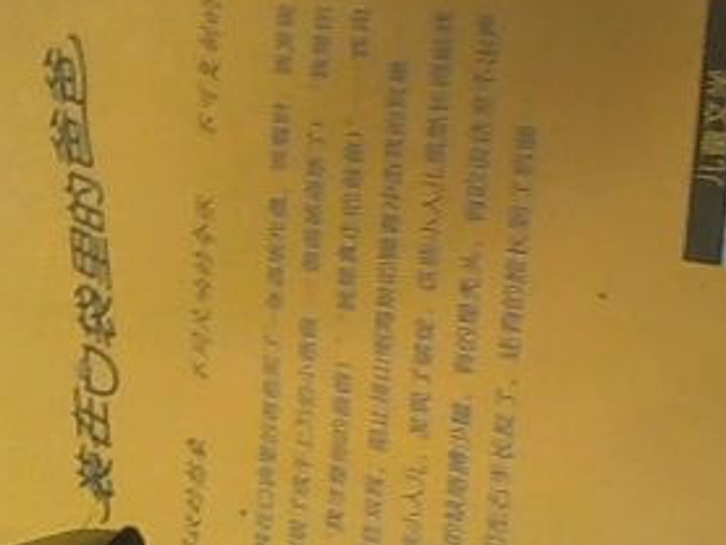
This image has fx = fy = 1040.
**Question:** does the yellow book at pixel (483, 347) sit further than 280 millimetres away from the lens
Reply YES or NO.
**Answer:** NO.

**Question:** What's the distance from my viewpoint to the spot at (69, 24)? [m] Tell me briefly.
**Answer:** The depth of the spot at (69, 24) is 0.191 metres.

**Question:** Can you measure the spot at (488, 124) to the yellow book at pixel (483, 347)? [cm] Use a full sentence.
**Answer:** The actual distance between the spot at (488, 124) and the yellow book at pixel (483, 347) is close to 3.2 centimetres.

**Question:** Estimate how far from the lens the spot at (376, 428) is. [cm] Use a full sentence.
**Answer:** From the lens, the spot at (376, 428) is about 16.3 centimetres away.

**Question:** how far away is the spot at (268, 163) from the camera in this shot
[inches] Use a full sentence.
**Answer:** Measured from the camera, the spot at (268, 163) is 6.6 inches away.

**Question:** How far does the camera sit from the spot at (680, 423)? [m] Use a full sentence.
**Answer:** Along the camera's viewing axis, the spot at (680, 423) is 0.133 metres out.

